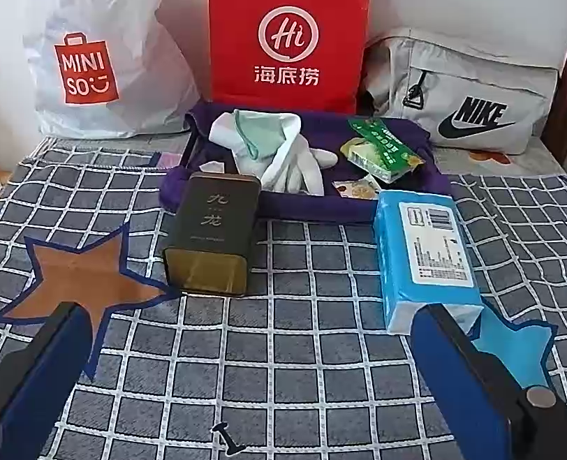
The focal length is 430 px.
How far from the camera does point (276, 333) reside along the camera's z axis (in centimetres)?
39.7

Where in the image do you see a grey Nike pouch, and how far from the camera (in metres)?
(468, 97), 0.614 metres

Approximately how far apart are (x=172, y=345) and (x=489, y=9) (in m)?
0.754

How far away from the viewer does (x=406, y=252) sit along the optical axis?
408 millimetres

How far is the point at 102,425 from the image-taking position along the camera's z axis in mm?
306

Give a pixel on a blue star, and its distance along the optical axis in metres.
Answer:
(517,345), 0.388 metres

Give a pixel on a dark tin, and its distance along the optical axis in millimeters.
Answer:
(214, 233), 400 millimeters

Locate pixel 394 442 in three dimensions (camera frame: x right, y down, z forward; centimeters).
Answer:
(9.6, 18.0, 32.2)

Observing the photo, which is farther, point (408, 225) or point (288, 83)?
point (288, 83)

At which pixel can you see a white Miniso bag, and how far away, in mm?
(98, 34), 467 mm

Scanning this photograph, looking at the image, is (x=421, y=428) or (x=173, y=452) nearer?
(x=173, y=452)

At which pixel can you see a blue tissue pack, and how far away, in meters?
(426, 257), 0.403 meters

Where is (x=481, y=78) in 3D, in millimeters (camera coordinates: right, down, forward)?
(323, -234, 607)

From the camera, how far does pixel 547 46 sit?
69.7 centimetres

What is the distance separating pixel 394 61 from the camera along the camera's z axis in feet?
2.017

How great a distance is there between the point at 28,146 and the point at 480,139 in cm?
89.2

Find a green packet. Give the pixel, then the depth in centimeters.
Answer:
(381, 149), 53.8 centimeters

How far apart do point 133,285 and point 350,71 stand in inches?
17.09

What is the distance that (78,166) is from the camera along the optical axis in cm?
54.7

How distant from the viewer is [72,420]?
30.4 centimetres

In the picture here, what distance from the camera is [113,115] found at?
21.98 inches

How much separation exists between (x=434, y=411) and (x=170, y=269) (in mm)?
282

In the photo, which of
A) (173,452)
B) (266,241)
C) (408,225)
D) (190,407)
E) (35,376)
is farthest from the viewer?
(266,241)
